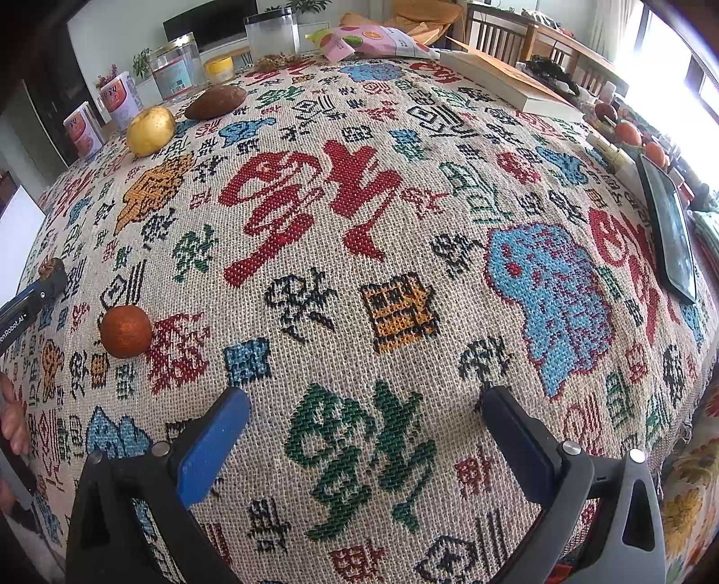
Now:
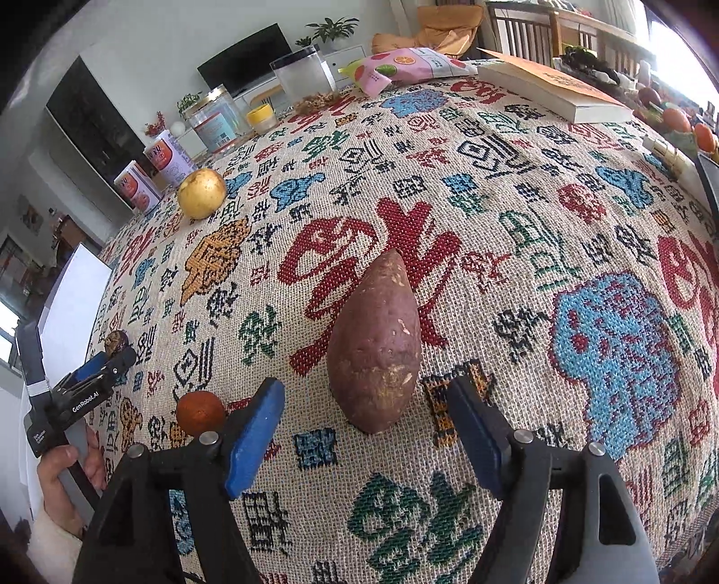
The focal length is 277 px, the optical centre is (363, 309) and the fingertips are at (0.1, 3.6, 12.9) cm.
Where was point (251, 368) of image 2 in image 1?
[182, 284]
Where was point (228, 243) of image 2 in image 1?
[171, 175]
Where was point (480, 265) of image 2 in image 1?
[418, 198]
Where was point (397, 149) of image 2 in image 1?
[349, 105]
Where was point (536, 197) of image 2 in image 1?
[476, 156]
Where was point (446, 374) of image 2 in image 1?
[384, 284]
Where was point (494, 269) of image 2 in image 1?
[432, 202]
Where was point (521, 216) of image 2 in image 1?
[460, 167]
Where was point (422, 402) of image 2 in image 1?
[361, 308]
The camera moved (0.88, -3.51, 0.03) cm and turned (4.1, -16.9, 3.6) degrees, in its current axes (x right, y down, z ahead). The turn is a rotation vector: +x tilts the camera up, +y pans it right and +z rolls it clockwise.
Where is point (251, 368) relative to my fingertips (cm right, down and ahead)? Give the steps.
Match in image 1: (182, 284)
Lens distortion: too large to triangulate
Depth: about 15.8 cm
Right of the camera: about -6.9 cm
Down from the camera: about 3.6 cm
Offset = (right, down, depth) - fingertips = (-6.9, 3.6, 15.8) - (0.1, 3.6, 12.9) = (-7.0, 0.0, 2.9) cm
Between the fingers? no
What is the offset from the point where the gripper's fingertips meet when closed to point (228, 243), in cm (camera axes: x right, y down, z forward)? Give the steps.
Match in image 1: (171, 175)
Lens distortion: too large to triangulate
Depth: about 23.6 cm
Right of the camera: about -12.8 cm
Down from the camera: about -6.2 cm
Offset = (right, down, depth) - fingertips = (-12.8, -6.2, 23.6) - (0.1, 3.6, 12.9) = (-12.9, -9.8, 10.7) cm
Between the fingers? no
